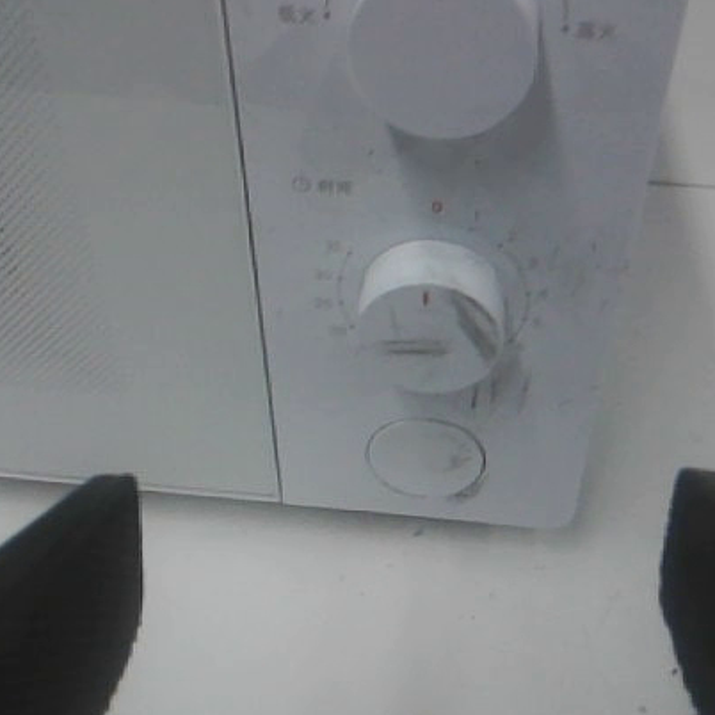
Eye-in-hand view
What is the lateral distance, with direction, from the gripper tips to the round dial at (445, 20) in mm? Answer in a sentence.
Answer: Lining my fingers up with the round dial at (445, 20) takes a sideways move of 9 millimetres to the right.
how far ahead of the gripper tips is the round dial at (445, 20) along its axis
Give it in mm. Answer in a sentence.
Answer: The axial distance from the jaws to the round dial at (445, 20) is 71 millimetres.
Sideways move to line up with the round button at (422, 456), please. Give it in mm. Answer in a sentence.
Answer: Seen from the wrist camera, the round button at (422, 456) is offset from the fingertips by 8 millimetres to the right.
